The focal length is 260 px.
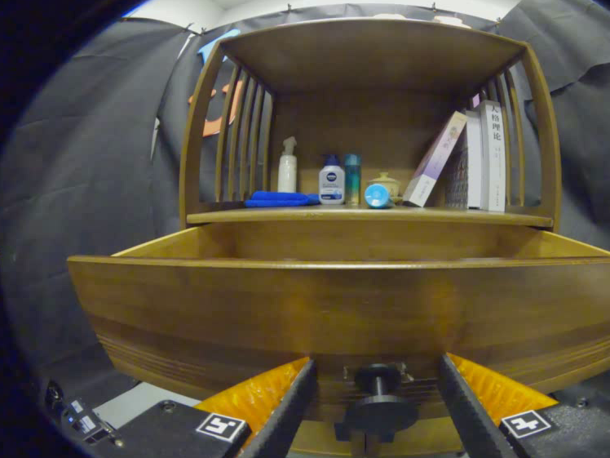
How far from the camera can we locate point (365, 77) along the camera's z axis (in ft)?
1.750

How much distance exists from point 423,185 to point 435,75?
343mm

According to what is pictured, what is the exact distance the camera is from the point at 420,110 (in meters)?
0.582

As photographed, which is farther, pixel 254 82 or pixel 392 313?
pixel 254 82

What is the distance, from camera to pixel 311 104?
64.5 centimetres

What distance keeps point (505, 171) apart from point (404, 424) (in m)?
0.497

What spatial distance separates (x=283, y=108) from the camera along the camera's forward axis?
2.170 feet

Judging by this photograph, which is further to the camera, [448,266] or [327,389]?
[327,389]

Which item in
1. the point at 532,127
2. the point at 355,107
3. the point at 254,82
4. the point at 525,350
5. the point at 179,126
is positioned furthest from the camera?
the point at 179,126

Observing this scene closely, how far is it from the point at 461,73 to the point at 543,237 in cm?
47.3

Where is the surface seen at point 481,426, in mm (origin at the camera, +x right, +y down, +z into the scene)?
(55, 79, 48)

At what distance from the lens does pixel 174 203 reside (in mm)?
1077

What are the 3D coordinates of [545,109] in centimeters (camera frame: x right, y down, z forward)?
(33.4, -23.3, 22.6)

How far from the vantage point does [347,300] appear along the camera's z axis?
0.128 m

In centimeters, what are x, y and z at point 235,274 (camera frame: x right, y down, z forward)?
(-3.9, 2.7, 13.8)

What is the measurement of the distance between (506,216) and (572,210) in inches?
27.40

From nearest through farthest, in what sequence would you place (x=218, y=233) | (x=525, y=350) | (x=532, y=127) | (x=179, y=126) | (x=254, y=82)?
(x=525, y=350) → (x=218, y=233) → (x=254, y=82) → (x=532, y=127) → (x=179, y=126)

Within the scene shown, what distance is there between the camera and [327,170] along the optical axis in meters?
0.606

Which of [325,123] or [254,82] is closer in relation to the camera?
[254,82]

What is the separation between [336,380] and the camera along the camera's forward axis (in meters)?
0.139

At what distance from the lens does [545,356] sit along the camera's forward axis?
0.106 meters

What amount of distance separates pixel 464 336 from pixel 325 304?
8.4cm
